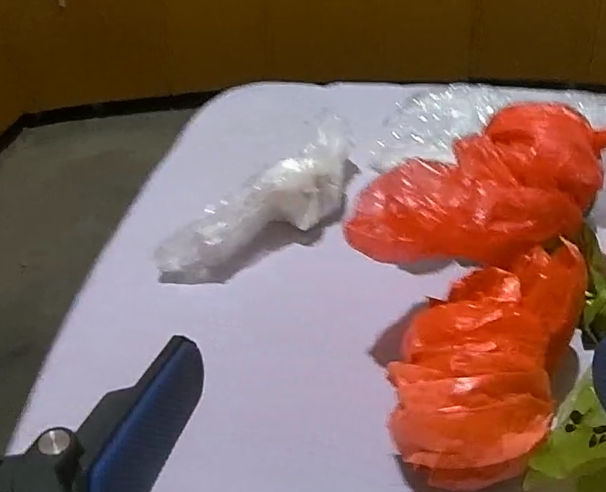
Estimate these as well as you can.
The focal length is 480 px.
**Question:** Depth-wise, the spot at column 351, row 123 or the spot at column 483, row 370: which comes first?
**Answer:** The spot at column 483, row 370.

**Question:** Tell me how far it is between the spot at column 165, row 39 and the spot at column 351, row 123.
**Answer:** 141.3 centimeters.

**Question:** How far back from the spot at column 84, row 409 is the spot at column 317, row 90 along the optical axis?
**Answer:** 29.4 centimeters.

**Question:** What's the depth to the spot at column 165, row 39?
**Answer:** 157.8 centimeters.

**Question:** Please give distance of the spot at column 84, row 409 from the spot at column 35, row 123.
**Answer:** 215.7 centimeters.

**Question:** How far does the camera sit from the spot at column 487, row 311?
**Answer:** 16.9 centimeters.

